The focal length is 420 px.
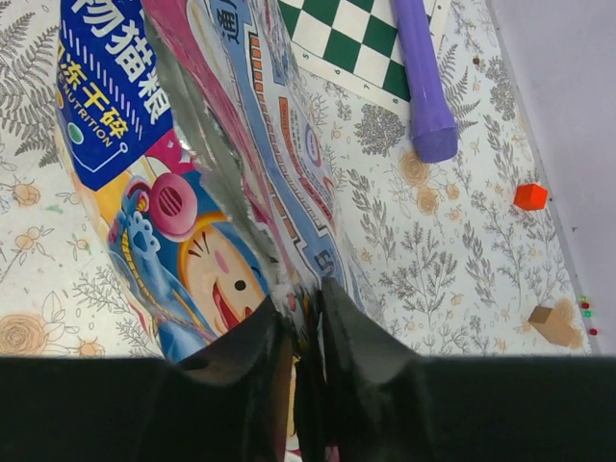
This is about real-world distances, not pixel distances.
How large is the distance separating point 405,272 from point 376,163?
4.92 inches

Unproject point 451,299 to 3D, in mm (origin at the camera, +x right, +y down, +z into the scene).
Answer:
(167, 80, 481)

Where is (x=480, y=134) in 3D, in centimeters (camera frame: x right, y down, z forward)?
(21.1, -11.8, 50.6)

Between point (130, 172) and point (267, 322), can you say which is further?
point (130, 172)

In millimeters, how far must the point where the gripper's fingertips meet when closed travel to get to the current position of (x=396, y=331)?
331

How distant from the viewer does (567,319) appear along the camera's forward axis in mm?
545

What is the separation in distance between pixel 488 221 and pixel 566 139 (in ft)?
0.485

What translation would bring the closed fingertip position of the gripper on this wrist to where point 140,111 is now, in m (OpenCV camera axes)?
(-0.079, -0.076, 0.047)

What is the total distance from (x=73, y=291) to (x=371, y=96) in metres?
0.346

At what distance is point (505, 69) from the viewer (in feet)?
1.722

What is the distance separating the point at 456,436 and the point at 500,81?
0.581 metres

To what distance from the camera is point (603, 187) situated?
0.498 meters

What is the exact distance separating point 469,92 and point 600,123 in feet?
0.494

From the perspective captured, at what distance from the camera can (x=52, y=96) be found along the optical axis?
34.7 cm

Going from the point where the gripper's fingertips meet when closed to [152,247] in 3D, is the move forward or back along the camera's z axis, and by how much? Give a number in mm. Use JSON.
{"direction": "forward", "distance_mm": 70}

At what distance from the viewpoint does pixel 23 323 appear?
0.333 metres

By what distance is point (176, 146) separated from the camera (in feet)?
0.618

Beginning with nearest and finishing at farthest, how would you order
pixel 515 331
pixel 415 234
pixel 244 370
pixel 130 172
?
pixel 244 370
pixel 130 172
pixel 415 234
pixel 515 331

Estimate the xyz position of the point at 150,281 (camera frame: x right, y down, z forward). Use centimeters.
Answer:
(-8.7, 2.8, 22.9)

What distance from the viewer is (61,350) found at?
341 millimetres

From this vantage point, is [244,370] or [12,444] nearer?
[12,444]

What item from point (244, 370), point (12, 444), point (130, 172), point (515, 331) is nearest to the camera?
point (12, 444)

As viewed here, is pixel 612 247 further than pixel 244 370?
Yes

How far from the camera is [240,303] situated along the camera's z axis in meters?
0.191

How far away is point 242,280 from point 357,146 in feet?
0.964

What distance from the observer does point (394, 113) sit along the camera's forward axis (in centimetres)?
46.3

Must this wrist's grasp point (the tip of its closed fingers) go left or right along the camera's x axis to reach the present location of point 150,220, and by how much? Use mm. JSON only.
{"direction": "left", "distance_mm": 80}
